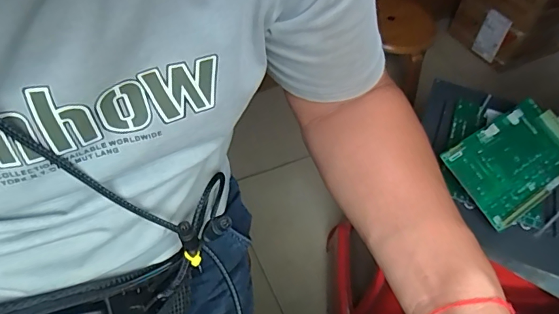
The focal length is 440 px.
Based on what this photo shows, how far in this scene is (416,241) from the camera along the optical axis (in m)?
0.291

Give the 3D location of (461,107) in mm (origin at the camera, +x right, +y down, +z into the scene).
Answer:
(293, -80, 703)

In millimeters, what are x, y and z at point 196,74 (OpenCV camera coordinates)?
(-47, -48, 249)

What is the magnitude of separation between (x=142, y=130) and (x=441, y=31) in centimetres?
156.3

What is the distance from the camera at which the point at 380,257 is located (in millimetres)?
315

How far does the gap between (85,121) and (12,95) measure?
0.037 meters

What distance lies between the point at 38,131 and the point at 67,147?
0.064ft

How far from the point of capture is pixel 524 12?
53.18 inches

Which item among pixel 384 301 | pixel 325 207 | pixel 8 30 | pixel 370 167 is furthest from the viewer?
pixel 325 207

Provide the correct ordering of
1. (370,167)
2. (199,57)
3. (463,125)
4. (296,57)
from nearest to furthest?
(199,57)
(296,57)
(370,167)
(463,125)

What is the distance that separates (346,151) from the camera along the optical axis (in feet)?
1.140

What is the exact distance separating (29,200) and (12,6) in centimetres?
13.5

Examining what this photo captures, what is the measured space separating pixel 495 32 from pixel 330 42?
4.572ft

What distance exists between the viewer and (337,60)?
31.1 centimetres

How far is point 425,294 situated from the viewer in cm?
27.6

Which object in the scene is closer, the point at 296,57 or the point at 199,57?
the point at 199,57

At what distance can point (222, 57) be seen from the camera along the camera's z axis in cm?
24.7

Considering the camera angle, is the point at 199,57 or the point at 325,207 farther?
the point at 325,207

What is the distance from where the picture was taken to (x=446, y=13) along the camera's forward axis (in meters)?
1.518

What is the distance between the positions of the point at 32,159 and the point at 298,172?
0.968 m

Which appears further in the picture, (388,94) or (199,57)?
(388,94)

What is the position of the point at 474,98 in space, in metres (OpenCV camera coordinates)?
(0.318, -0.095, 0.709)

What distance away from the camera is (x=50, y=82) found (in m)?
0.218
